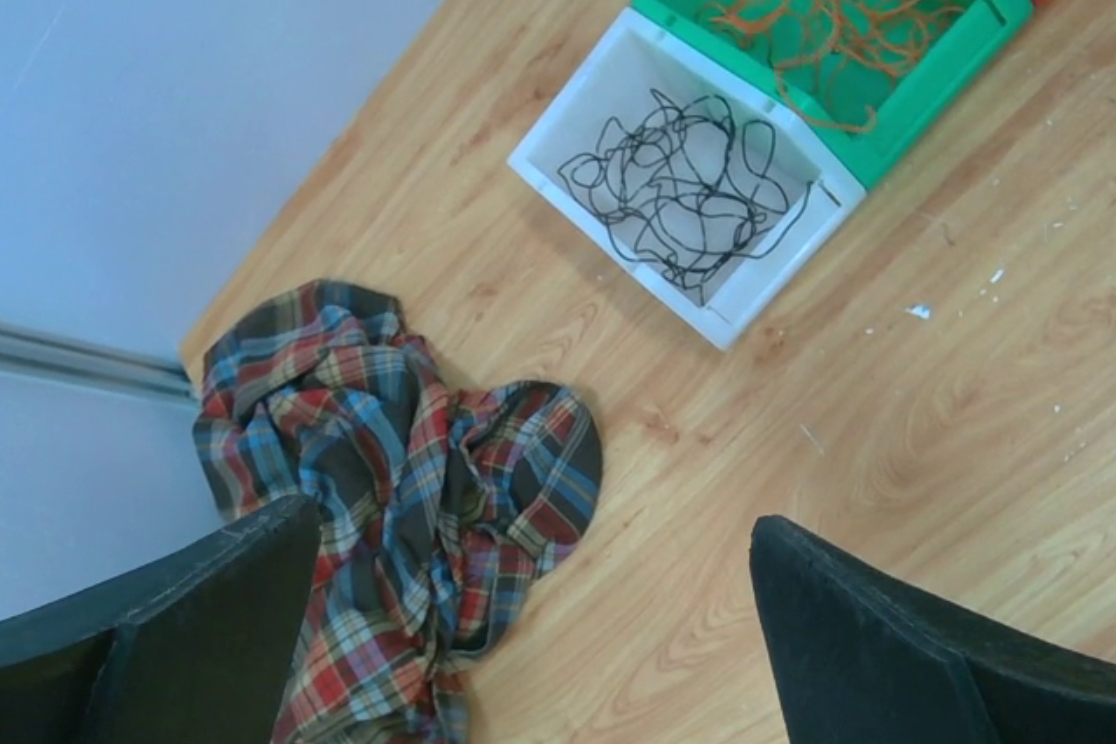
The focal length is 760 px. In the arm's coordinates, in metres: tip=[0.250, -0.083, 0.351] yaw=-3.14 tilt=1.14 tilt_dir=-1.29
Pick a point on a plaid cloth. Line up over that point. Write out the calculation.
Plaid cloth: pixel (447, 474)
Spot straight below the gripper: (834, 559)
Gap right in the image: about -0.232 m
Gap up in the image: about 0.052 m
Image right, in the arm's axes = (cos(yaw), sin(yaw)) = (cos(-3.14), sin(-3.14)) = (-1.000, -0.002)
Image up, in the arm's axes = (-sin(yaw), cos(yaw)) = (0.002, -1.000)
Move = gap right * image right + gap up * image up = -0.232 * (-1.000, -0.002) + 0.052 * (0.002, -1.000) = (0.232, -0.052) m
New position = tip + move = (0.250, -0.083) + (0.232, -0.052) = (0.482, -0.135) m
Distance to move = sqrt(0.232^2 + (-0.052)^2) = 0.238 m
Lined up before moving (within 0.02 m)? 0.238 >= 0.02, so no
